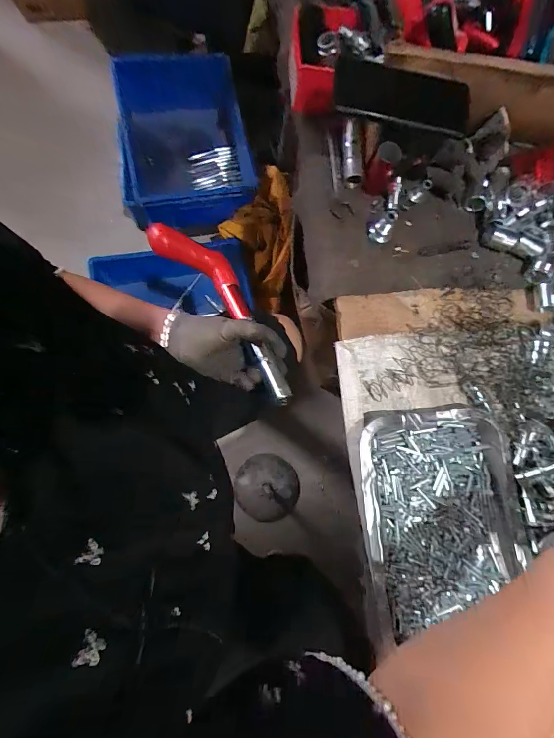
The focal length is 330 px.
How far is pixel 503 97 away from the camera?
440mm

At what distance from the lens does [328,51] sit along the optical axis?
0.42 meters

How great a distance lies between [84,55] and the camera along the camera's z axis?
105.0 centimetres

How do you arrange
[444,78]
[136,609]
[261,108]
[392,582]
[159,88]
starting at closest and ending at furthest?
[136,609], [392,582], [444,78], [159,88], [261,108]

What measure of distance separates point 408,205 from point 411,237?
4.5 cm

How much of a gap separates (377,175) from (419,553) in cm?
47.2

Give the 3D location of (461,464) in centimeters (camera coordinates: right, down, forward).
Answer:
(22.4, 11.7, 40.8)

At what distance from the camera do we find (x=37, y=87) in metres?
1.16

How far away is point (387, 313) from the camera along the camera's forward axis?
1.467 feet

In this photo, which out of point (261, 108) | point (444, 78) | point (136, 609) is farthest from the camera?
point (261, 108)

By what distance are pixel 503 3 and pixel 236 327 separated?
0.66m

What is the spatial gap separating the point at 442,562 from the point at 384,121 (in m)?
0.51

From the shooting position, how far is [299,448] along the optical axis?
979mm

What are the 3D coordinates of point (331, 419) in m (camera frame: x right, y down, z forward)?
(0.161, 0.148, 0.983)

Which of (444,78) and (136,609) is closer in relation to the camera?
(136,609)

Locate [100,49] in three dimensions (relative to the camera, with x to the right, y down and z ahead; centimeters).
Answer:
(-53.9, -97.8, 102.4)

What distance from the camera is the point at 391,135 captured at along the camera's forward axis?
40.5 centimetres

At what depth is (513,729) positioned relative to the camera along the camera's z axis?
0.21 metres

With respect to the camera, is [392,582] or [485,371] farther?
[485,371]

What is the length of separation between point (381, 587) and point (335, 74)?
1.981ft

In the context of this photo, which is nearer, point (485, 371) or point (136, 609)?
point (136, 609)

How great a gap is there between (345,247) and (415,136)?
5.74 inches

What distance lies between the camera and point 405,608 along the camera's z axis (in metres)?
0.36
